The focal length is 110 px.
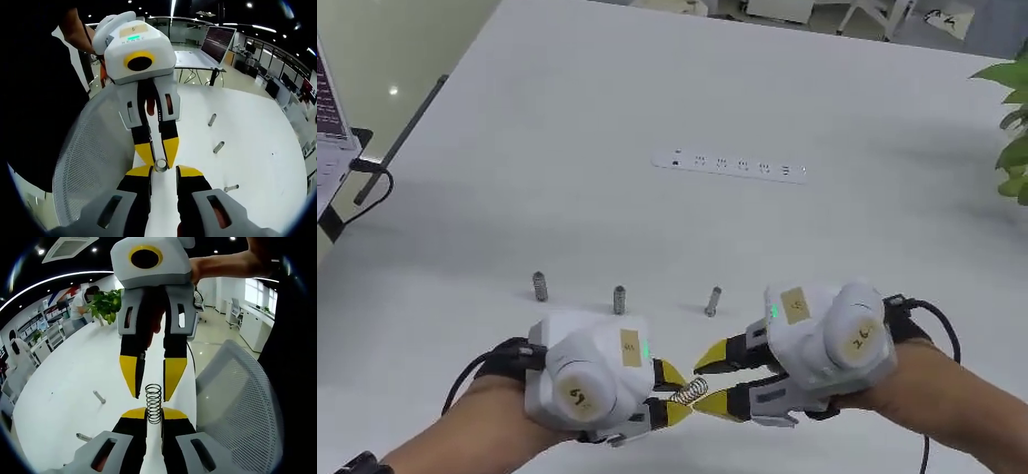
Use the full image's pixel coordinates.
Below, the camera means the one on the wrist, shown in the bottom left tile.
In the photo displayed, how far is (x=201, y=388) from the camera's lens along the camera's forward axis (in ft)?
0.996

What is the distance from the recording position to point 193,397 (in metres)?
0.268

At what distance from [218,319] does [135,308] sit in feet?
13.611

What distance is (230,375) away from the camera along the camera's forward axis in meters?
0.209

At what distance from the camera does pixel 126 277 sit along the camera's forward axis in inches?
3.05

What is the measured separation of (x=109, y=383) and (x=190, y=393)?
0.265 metres

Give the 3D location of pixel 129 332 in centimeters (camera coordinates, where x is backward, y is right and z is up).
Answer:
(-10.4, -2.7, 2.8)

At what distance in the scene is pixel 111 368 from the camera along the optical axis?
39.2cm

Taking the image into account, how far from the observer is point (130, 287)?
9.7 centimetres

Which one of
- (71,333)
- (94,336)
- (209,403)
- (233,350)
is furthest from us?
(71,333)

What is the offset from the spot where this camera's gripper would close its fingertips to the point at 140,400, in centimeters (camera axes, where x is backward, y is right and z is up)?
(-16.3, -4.7, -5.5)

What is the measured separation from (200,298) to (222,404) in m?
2.872

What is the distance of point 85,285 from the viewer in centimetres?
412.3

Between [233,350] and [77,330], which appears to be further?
[77,330]

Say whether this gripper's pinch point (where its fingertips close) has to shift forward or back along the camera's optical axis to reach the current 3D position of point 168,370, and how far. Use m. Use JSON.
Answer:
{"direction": "back", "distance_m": 0.019}

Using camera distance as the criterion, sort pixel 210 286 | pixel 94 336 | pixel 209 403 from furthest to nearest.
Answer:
pixel 210 286 > pixel 94 336 > pixel 209 403

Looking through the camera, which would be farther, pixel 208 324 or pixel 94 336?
pixel 208 324

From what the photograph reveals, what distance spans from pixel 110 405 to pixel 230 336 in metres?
2.872

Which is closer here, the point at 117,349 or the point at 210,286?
the point at 117,349

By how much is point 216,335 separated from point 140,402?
101.87 inches

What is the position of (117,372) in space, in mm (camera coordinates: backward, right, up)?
(-375, -144, -45)

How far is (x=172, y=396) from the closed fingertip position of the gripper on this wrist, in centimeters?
17.5

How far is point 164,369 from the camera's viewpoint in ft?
0.320

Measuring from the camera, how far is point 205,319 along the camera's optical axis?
3125 millimetres

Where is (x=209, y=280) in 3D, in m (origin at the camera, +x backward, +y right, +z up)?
(-3.293, 2.492, 3.710)

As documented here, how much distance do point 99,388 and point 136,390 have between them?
11.20 inches

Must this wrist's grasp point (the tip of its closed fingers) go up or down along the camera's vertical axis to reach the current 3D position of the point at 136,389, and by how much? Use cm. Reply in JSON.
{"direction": "up", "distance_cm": 2.7}
